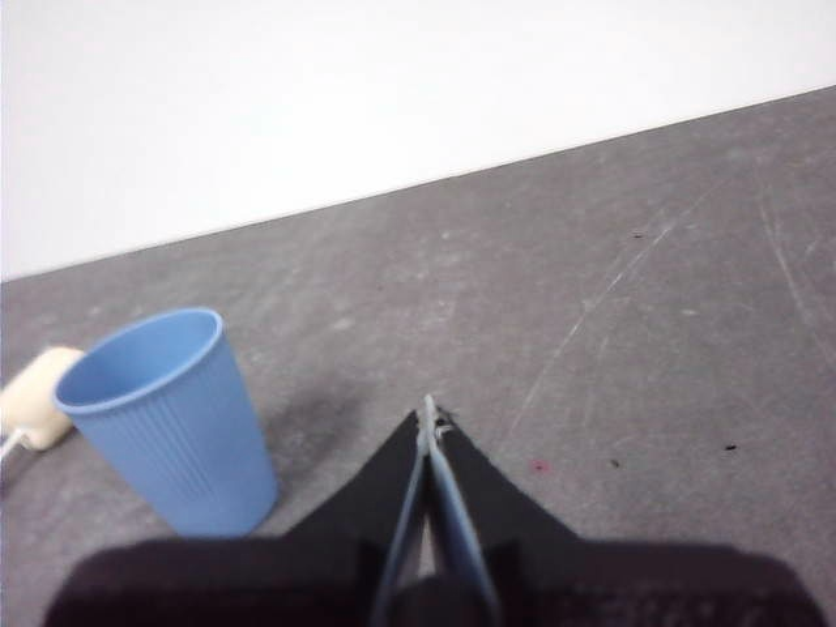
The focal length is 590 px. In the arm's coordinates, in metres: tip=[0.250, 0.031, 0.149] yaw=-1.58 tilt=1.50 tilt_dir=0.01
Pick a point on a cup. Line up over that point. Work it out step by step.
Cup: pixel (154, 395)
Going straight down, the gripper lands: below the image
Gap right in the image ≈ -0.128 m
Gap up in the image ≈ 0.106 m
Image right, in the arm's axes = (cos(yaw), sin(yaw)) = (cos(-1.58), sin(-1.58)) = (-0.009, -1.000)
Image up, in the arm's axes = (-sin(yaw), cos(yaw)) = (1.000, -0.009)
Move = gap right × image right + gap up × image up = -0.128 × (-0.009, -1.000) + 0.106 × (1.000, -0.009) = (0.107, 0.127) m
Goal = tip + move = (0.250, 0.031) + (0.107, 0.127) = (0.357, 0.158) m
Distance to move = √(0.107² + 0.127²) = 0.166 m
Already lined up (within 0.02 m)? 0.166 ≥ 0.02, so no
